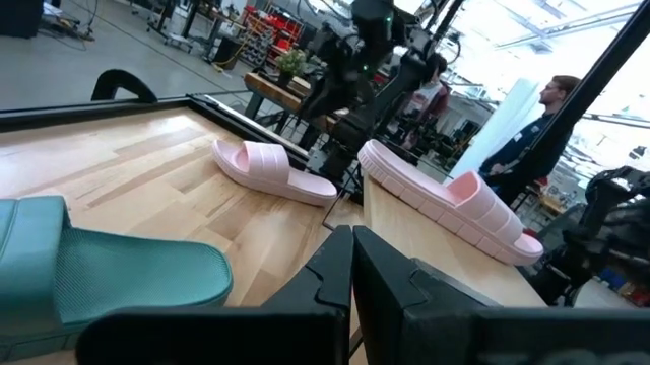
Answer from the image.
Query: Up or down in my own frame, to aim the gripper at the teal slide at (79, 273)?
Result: down
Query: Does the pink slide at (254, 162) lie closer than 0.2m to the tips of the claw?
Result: no
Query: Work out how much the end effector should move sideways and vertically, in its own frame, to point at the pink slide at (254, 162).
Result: left by 0.131m / down by 0.093m
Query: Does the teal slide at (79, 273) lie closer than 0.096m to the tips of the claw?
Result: no
